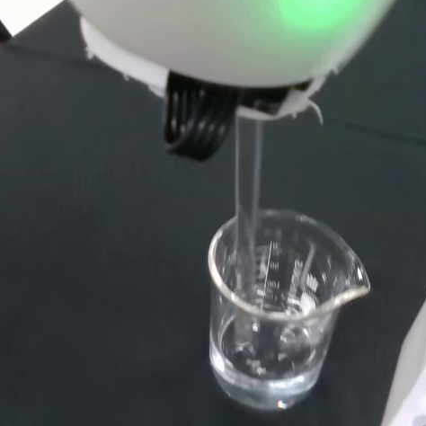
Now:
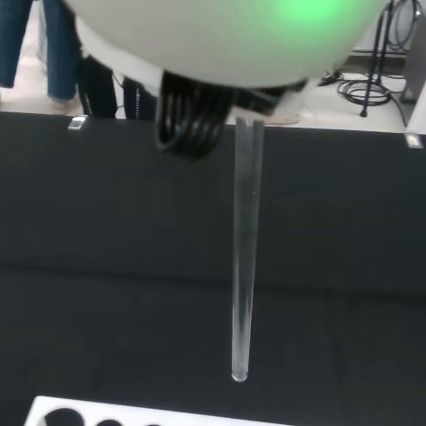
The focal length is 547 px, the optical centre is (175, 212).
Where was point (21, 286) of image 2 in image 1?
[334, 141]
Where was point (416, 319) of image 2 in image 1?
out of view
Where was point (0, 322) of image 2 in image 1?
[314, 174]
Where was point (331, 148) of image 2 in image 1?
out of view
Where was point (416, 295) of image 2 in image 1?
out of view
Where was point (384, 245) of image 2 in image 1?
out of view
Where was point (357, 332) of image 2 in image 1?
out of view
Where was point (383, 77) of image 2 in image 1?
out of view
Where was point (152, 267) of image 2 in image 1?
out of view
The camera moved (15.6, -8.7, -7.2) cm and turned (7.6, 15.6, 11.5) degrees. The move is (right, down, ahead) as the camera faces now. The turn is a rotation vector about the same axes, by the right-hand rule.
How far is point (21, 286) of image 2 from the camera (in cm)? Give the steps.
Match in image 1: (334, 141)
Lens distortion: small
Corrected for the turn = (334, 141) rotated by (-7.6, -15.6, -11.5) degrees = (171, 201)
Disparity in x = 171 - 21 = 150 px
Pixels from centre = 171 - 175 = -4 px
Depth = (focal length * move right - pixels from centre * move ahead) / disparity = (547 * 15.6 - (-4) * (-7.2)) / 150 = (8533.2 - 28.8) / 150 = 8504.4 / 150 = 56.7 cm
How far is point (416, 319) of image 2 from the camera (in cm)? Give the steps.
Match in image 1: out of view, so can't triangulate
Estimated depth ~ 54.4 cm
